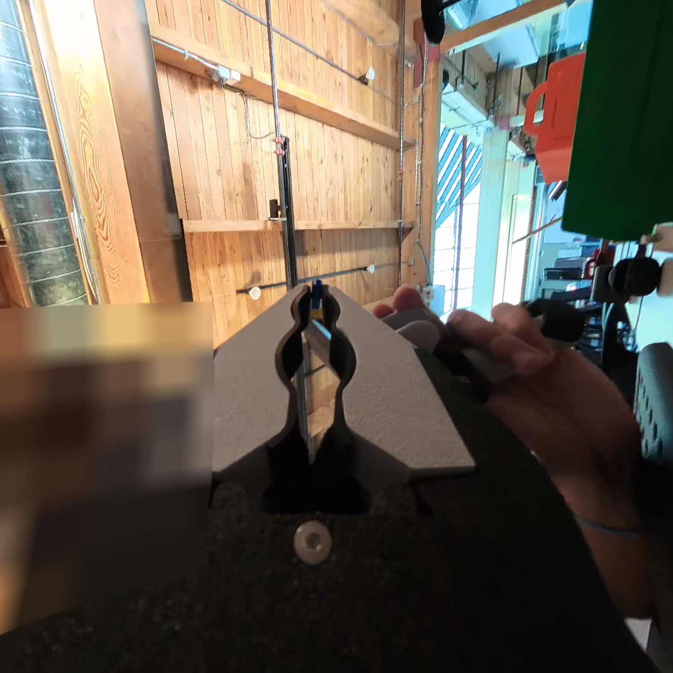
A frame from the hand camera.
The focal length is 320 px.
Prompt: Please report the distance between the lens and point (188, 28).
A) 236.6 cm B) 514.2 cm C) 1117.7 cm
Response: A

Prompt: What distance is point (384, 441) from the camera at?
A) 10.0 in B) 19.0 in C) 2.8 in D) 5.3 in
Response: C

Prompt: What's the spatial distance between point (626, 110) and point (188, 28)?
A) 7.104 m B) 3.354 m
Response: B

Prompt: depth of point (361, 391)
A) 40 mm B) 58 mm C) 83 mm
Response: C

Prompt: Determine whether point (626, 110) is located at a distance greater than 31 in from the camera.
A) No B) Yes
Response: A

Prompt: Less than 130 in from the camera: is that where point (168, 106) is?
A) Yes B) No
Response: A

